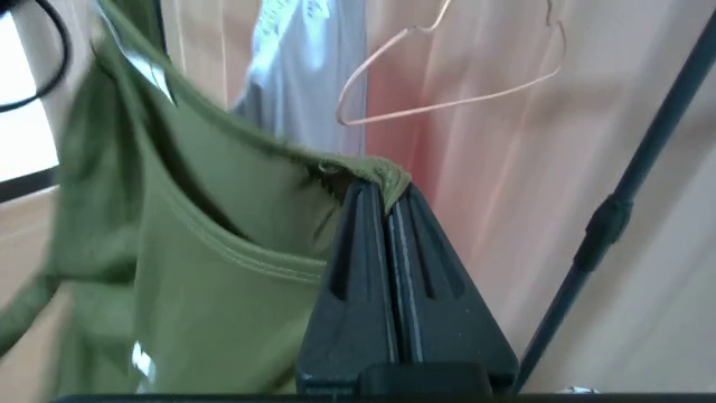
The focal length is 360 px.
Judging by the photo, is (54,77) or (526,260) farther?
(54,77)

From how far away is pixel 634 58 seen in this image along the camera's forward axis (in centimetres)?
49.1

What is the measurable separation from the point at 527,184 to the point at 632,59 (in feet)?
0.766

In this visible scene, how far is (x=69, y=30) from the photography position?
36.33 inches

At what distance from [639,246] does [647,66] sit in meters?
0.303

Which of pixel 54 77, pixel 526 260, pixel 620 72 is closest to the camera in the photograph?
pixel 620 72

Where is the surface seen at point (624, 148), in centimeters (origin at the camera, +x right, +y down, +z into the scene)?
(41.5, -8.3, 54.9)

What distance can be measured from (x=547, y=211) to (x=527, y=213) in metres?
0.034

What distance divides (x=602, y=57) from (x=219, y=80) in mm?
744

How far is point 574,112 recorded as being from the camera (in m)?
0.554

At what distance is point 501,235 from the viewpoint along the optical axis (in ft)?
2.317

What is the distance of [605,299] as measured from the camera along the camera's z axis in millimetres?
679

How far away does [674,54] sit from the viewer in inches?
18.63

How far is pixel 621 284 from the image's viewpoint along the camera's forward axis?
0.655m

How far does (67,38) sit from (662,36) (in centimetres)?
127.1

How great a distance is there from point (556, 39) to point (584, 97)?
98 millimetres

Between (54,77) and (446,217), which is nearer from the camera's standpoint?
(446,217)

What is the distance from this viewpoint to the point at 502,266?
2.421 feet

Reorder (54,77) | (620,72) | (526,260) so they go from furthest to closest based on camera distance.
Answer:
(54,77) > (526,260) > (620,72)

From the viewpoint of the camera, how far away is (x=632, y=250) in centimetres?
61.9

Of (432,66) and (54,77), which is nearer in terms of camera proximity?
(432,66)

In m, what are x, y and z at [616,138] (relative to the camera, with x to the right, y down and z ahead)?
(0.403, -0.099, 0.548)

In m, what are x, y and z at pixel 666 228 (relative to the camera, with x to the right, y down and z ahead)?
(0.510, 0.043, 0.583)
